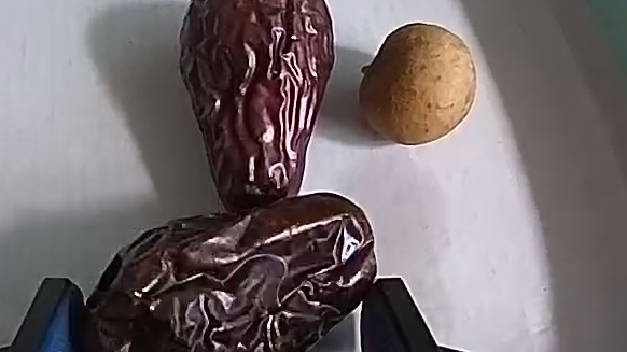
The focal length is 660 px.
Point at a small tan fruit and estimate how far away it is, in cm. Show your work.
Position in the image: (416, 83)
Edges: (418, 23), (418, 144)
Size in pixels = 144 - 23 = 121 px
True size ≈ 2.6 cm
Depth = focal length × true size / size in pixels = 660 × 2.6 / 121 = 14.2 cm
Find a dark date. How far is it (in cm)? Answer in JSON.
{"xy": [261, 83], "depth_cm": 13.4}
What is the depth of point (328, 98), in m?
0.158
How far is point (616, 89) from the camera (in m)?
0.141
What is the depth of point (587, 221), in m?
0.135
